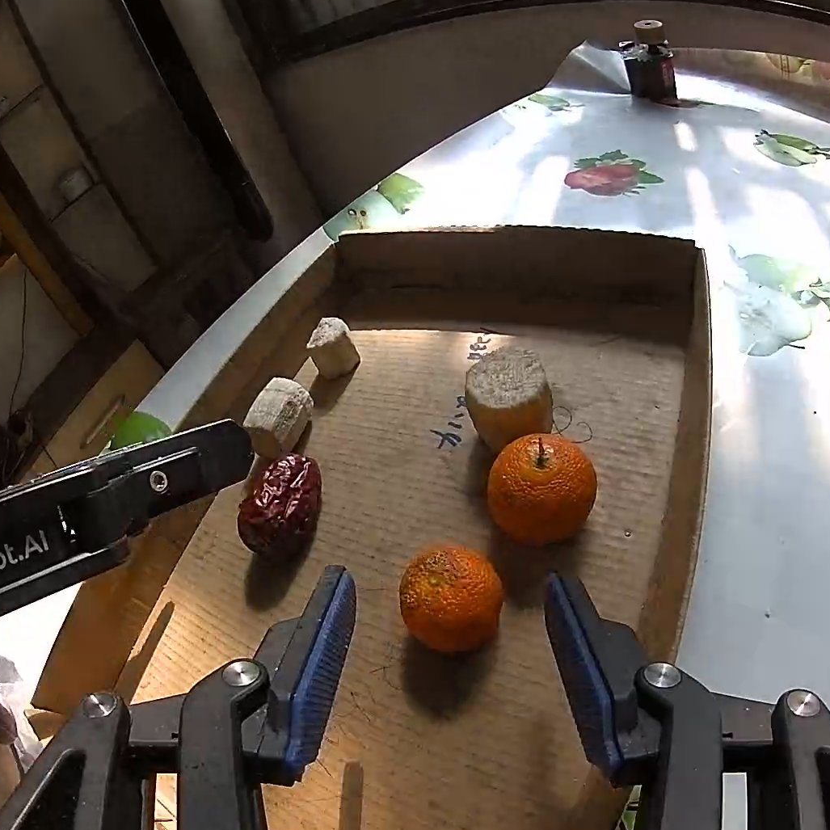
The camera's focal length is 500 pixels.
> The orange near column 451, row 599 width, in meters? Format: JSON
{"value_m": 0.030}
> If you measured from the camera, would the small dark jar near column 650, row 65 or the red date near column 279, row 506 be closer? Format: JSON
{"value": "red date"}
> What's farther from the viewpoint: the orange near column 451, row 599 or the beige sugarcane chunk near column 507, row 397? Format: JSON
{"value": "beige sugarcane chunk"}
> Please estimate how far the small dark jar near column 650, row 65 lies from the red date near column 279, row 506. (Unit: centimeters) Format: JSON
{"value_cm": 55.6}
